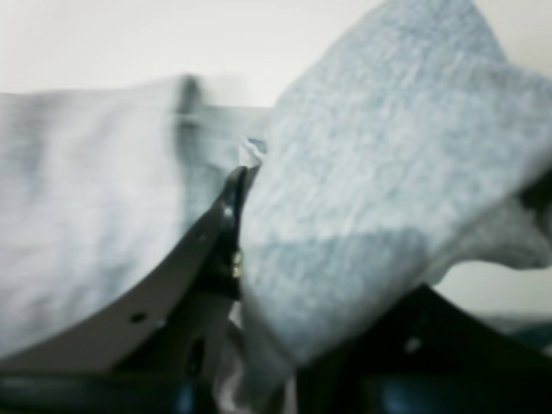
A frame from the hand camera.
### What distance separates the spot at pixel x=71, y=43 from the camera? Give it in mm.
Roughly 237 millimetres

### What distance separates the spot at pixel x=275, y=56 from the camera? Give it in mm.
Roughly 207 millimetres

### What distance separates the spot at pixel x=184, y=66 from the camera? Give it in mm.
Roughly 220 millimetres

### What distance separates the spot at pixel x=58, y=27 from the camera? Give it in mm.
Roughly 239 millimetres

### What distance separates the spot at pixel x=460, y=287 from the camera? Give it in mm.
Roughly 176 millimetres

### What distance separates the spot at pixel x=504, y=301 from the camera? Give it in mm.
Roughly 171 millimetres

